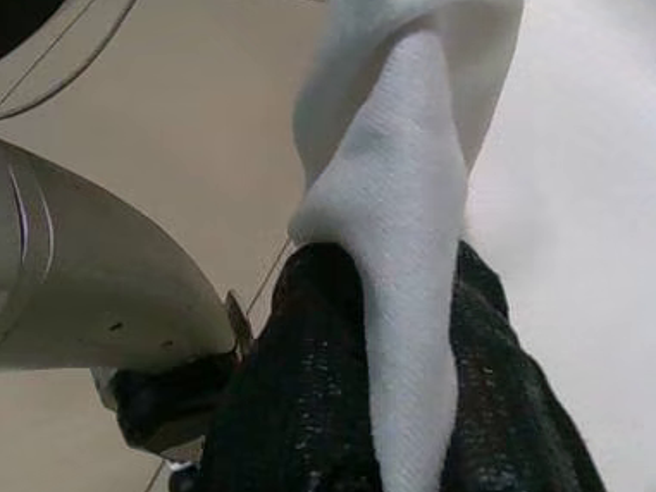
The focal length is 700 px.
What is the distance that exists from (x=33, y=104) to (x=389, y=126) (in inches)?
41.51

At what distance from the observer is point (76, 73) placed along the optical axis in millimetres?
1020

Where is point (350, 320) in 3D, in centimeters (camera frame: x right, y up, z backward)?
(0.2, -0.7, -6.5)

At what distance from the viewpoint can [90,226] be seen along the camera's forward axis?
29.9cm

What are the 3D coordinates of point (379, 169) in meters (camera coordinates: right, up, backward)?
(0.005, 0.008, -0.069)

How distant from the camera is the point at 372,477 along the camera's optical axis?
0.058 metres

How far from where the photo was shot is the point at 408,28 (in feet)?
0.240

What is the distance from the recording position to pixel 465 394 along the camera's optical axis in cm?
6.2

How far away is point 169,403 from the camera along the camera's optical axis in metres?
0.399

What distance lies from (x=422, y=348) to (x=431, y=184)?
0.64 inches

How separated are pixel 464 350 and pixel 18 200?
240 millimetres

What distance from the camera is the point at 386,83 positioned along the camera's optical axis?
7.2 centimetres

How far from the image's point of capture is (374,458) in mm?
59

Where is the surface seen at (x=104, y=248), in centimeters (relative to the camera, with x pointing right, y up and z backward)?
(-9.9, -0.1, -30.5)

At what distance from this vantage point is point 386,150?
0.069 meters
